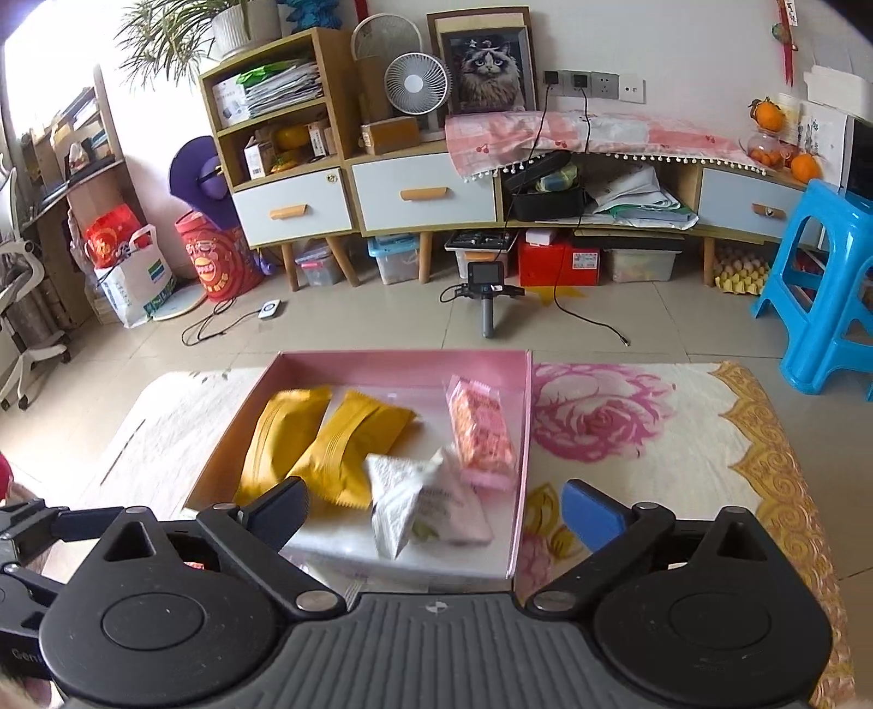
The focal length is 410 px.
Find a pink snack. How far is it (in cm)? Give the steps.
Position in the image: (486, 454)
Edges: (455, 438), (506, 428)
Size in pixels = √((506 − 455)² + (438 − 428)²) = 52 px
Real size ≈ 3.9 cm
Depth = focal length × real size ÷ size in pixels = 410 × 3.9 ÷ 52 = 30.8 cm
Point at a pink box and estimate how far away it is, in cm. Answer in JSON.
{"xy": [404, 377], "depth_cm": 38.5}
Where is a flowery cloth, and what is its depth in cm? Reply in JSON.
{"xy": [483, 144], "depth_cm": 86.5}
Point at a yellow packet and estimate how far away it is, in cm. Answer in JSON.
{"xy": [365, 427], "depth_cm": 30.2}
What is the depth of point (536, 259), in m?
1.051
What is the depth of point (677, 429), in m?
0.311
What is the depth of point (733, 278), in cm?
98.9
